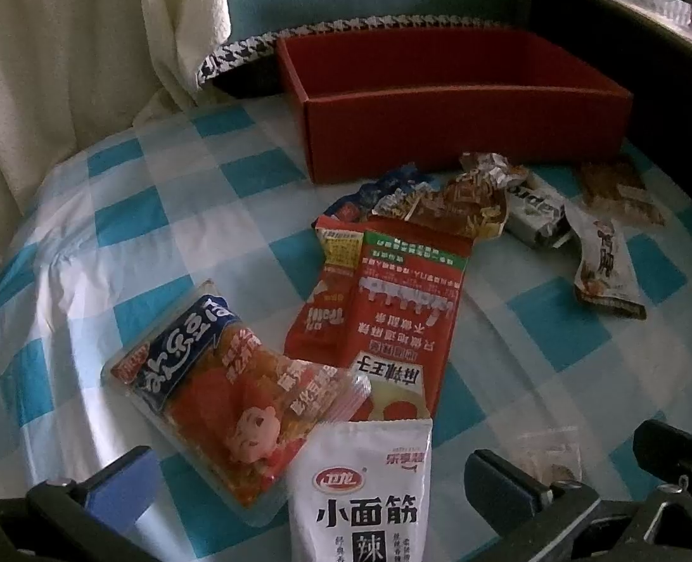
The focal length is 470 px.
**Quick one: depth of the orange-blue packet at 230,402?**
Approx. 212 mm

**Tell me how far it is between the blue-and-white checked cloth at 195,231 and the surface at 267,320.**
Approx. 99 mm

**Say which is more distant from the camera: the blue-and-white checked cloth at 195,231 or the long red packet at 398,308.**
The blue-and-white checked cloth

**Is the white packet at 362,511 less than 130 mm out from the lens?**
No

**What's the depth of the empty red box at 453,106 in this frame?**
Approx. 321 mm

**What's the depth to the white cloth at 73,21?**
Approx. 348 mm

